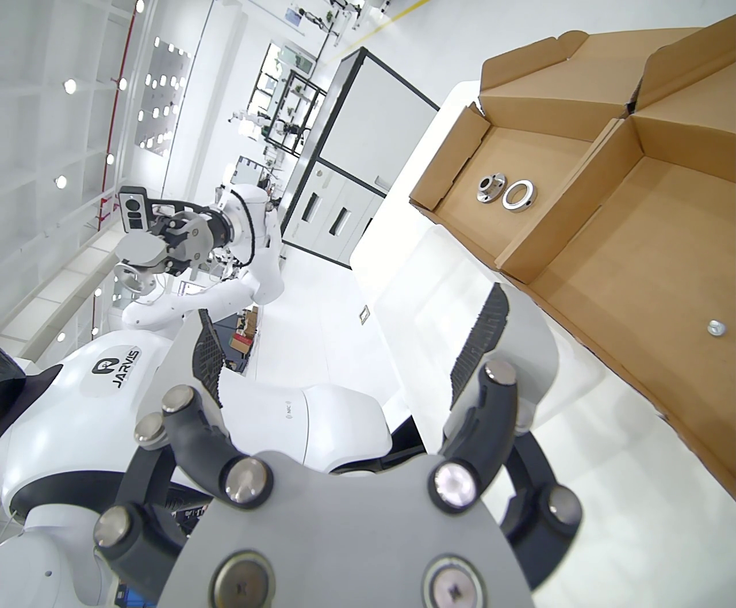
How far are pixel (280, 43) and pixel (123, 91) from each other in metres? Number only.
2.92

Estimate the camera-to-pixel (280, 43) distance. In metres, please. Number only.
4.90

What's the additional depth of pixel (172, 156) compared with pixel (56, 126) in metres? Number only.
1.98

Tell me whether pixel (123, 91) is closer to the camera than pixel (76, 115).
No

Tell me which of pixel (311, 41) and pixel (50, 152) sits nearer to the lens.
pixel (50, 152)

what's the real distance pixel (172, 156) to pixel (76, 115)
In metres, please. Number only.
1.77

